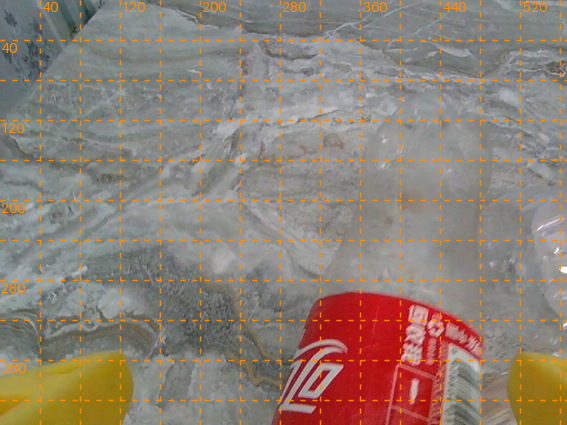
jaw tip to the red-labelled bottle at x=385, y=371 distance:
1.8 cm
